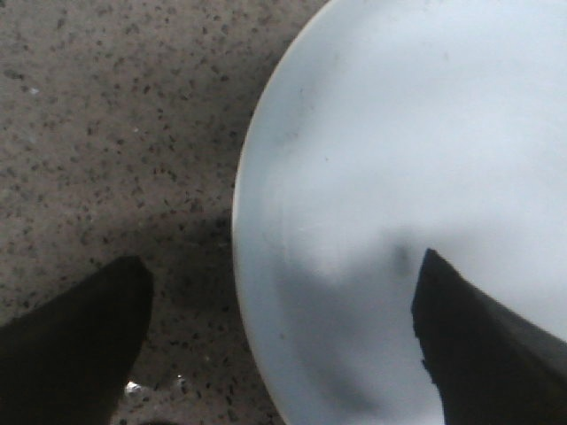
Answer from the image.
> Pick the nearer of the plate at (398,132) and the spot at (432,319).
spot at (432,319)
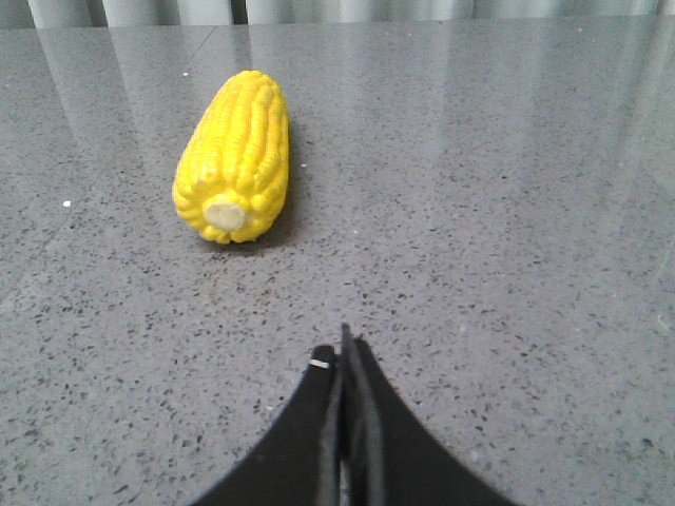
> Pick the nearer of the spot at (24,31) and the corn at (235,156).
corn at (235,156)
